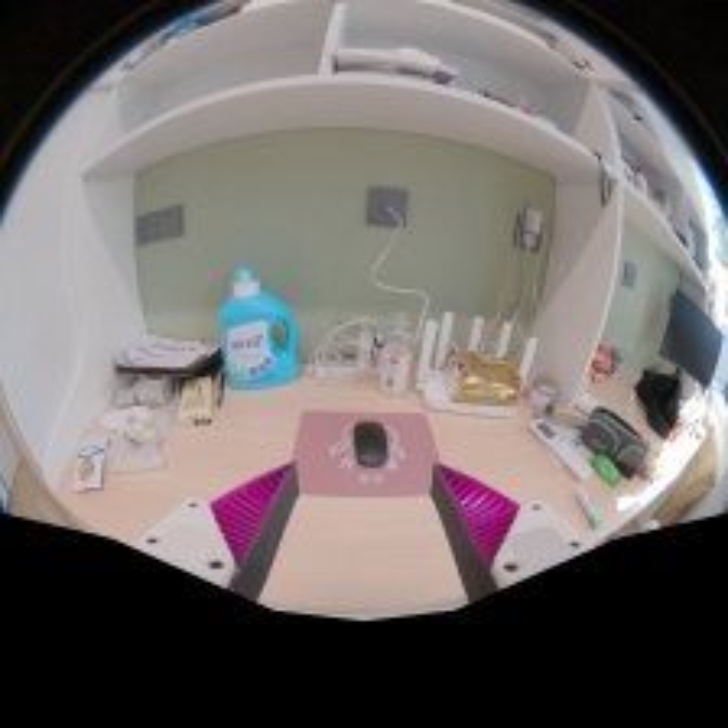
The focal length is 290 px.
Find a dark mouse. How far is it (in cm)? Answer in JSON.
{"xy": [368, 437], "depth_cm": 50.1}
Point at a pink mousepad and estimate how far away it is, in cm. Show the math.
Position in the image: (323, 456)
Endpoints: (297, 452), (437, 457)
Apparent size = √((437 − 297)² + (457 − 452)²) = 140 px
True size ≈ 25.3 cm
Depth = focal length × true size ÷ apparent size = 290 × 25.3 ÷ 140 = 52.4 cm
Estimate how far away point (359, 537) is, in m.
0.34
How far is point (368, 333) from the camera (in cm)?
69.4
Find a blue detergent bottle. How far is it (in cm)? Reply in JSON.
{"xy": [251, 359], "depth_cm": 59.7}
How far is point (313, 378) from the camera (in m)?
0.69
